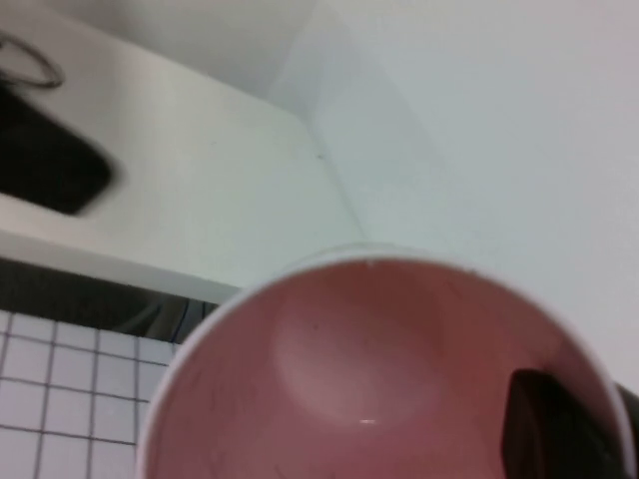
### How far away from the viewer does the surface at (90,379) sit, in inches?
That's 20.9 inches.

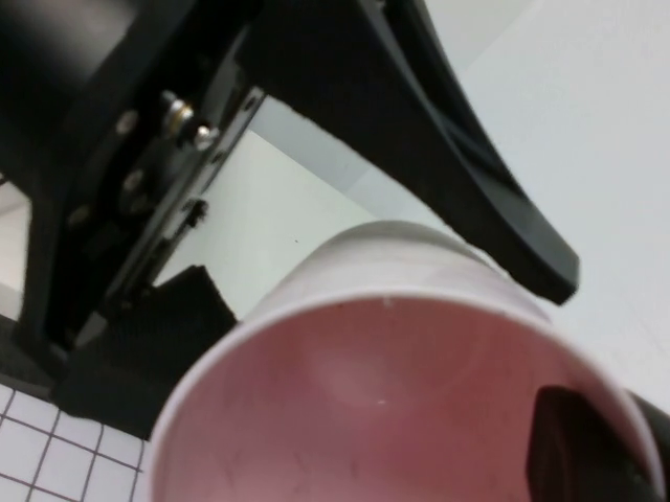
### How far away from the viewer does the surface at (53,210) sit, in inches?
That's 4.2 inches.

